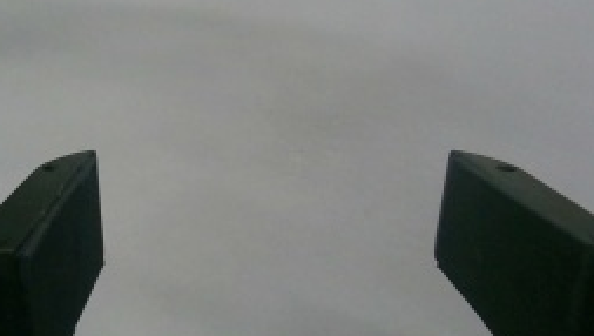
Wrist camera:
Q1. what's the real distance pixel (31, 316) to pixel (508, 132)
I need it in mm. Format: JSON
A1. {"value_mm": 165}

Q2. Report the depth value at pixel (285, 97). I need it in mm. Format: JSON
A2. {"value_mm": 205}

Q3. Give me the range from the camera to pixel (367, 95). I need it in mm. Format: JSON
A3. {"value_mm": 201}

